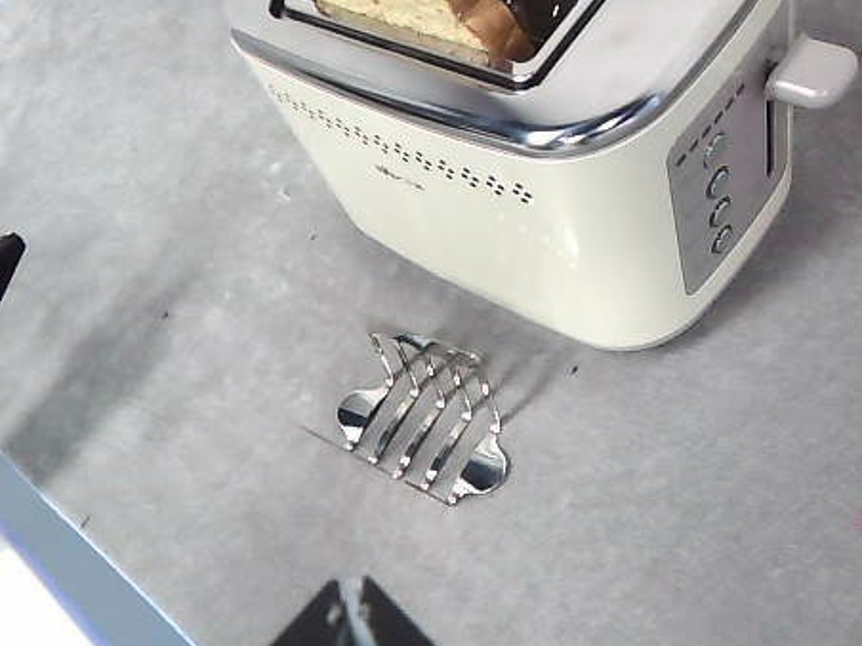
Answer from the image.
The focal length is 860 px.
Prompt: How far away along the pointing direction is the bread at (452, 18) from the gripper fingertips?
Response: 10.6 in

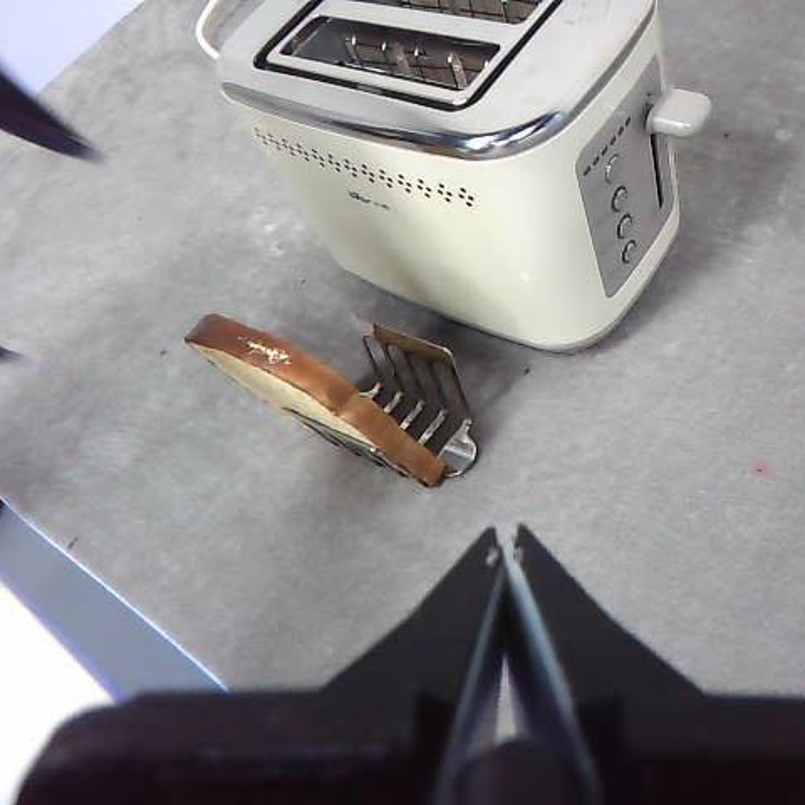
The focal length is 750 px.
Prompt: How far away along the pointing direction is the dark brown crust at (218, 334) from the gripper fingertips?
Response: 9.7 in

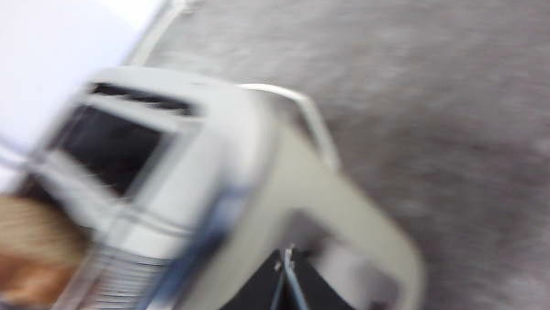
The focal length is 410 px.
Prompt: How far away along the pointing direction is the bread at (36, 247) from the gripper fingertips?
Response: 2.2 in

